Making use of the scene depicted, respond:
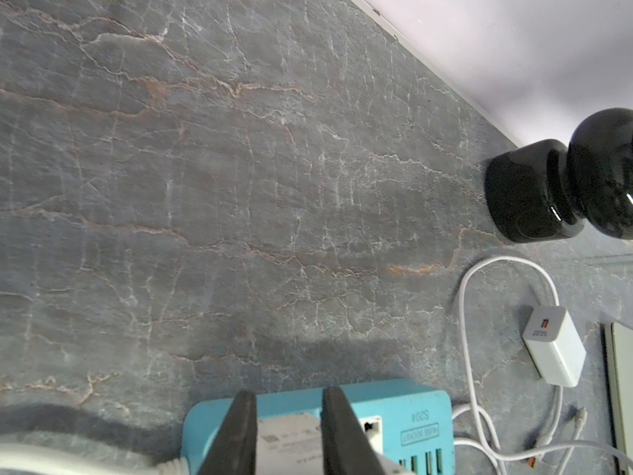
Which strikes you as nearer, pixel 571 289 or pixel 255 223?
pixel 255 223

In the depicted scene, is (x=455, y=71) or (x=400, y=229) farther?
(x=455, y=71)

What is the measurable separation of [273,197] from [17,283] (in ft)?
0.421

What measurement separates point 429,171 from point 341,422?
0.252 metres

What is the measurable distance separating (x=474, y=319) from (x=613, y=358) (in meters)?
0.281

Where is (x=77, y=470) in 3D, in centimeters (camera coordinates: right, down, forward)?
(-9.4, 8.5, 12.0)

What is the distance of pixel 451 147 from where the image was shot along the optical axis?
32.2 cm

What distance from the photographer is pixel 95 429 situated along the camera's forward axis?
129 mm

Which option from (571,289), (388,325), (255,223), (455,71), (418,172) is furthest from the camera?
(571,289)

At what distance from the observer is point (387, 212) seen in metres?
0.255

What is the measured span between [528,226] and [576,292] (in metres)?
0.180

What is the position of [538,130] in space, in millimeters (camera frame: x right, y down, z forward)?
(278, -128, 438)

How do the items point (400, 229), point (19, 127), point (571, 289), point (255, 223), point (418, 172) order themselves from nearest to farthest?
point (19, 127) → point (255, 223) → point (400, 229) → point (418, 172) → point (571, 289)

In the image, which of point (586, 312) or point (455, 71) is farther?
point (586, 312)

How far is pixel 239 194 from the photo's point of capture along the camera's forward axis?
182mm

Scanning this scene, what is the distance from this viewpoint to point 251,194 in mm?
187

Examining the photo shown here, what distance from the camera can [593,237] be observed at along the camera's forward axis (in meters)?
0.507

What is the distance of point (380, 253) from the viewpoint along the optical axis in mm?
244

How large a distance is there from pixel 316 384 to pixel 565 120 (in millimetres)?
432

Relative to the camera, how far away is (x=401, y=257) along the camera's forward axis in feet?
0.843

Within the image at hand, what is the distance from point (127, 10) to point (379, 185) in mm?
192

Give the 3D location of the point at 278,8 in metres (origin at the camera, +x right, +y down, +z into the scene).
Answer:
(-0.027, -0.150, 0.219)

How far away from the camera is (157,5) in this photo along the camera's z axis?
0.167m
